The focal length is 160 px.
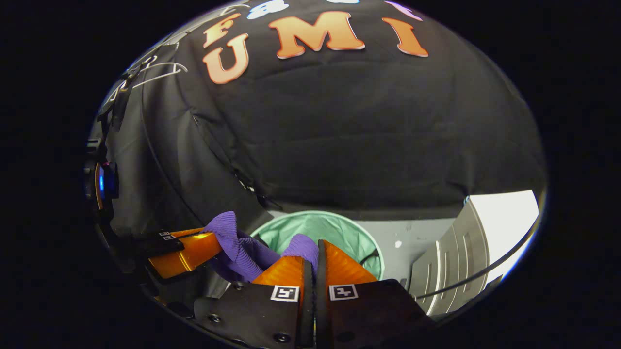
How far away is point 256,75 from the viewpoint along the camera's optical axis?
547 millimetres

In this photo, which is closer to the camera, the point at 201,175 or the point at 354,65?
the point at 354,65

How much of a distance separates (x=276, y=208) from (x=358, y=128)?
0.914 m

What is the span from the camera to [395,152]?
698 mm

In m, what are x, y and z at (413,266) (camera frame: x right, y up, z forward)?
(0.521, -0.509, 0.537)

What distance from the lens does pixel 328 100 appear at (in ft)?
1.976

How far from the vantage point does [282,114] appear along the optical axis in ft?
2.238

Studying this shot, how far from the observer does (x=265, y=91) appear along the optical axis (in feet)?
1.990

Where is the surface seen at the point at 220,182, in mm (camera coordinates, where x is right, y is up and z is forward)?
(-580, -26, 876)

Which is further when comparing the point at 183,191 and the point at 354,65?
the point at 183,191

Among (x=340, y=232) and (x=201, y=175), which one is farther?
(x=201, y=175)

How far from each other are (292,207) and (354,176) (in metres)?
0.576

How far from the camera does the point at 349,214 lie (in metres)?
1.113

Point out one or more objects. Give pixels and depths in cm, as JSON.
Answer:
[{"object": "grey floor", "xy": [402, 232], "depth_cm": 88.8}]

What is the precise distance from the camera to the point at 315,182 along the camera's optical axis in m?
0.941

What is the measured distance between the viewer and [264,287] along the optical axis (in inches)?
2.47

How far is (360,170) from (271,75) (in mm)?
713

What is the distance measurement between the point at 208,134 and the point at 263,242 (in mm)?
824
